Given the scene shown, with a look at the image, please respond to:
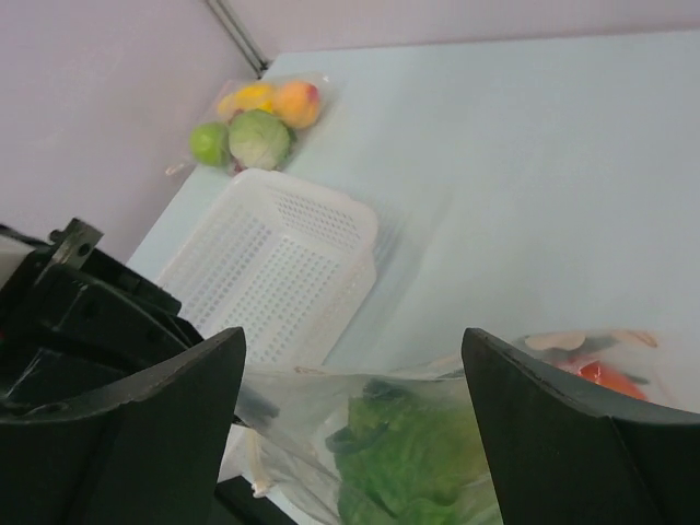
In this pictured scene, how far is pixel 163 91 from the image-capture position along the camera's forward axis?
0.838 metres

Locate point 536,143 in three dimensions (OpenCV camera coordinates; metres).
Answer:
(0.228, -0.164, 0.529)

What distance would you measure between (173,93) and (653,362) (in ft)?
2.946

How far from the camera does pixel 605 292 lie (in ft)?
1.371

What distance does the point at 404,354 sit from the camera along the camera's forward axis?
479mm

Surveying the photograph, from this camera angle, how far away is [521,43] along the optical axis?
620mm

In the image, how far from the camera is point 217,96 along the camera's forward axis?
3.037 feet

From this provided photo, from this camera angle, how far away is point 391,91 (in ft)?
2.283

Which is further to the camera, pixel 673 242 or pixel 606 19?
pixel 606 19

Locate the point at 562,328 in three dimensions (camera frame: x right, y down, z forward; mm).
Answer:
(205, 51, 419)

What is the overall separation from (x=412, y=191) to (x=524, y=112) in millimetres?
179

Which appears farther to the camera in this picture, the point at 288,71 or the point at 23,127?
the point at 288,71

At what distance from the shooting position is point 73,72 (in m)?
0.716

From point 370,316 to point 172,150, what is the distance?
0.621m

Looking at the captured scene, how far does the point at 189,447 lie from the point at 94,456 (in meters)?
0.039

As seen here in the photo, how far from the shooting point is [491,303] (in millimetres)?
462

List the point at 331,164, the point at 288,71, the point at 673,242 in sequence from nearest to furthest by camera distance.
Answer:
the point at 673,242
the point at 331,164
the point at 288,71
